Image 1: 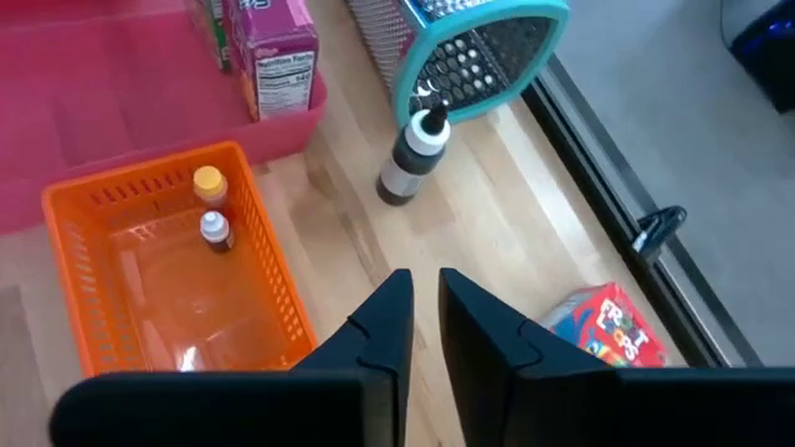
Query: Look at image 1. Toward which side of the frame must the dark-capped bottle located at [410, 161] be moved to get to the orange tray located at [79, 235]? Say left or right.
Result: Left.
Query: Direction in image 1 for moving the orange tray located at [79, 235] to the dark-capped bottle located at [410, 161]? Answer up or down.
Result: Up.
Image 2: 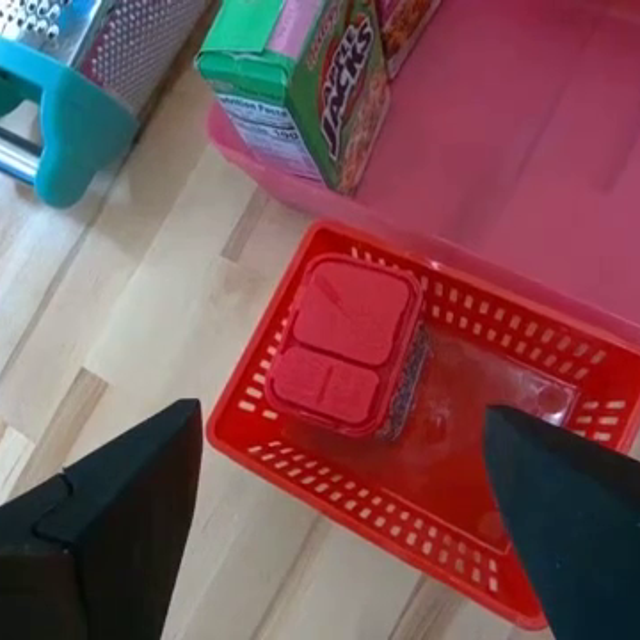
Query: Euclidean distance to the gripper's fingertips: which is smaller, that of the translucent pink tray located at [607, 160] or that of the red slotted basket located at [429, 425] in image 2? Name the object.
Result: The red slotted basket.
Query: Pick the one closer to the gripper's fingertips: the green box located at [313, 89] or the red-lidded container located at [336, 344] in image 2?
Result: The red-lidded container.
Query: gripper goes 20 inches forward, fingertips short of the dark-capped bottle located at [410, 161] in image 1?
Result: No.
